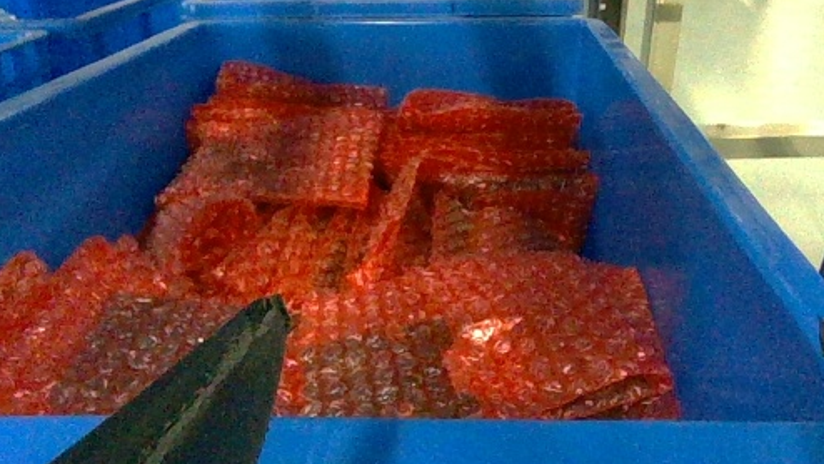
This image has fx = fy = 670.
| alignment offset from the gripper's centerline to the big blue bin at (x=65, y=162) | Left by 247 millimetres; down by 115 millimetres |
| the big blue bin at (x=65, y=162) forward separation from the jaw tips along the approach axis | 240 millimetres |
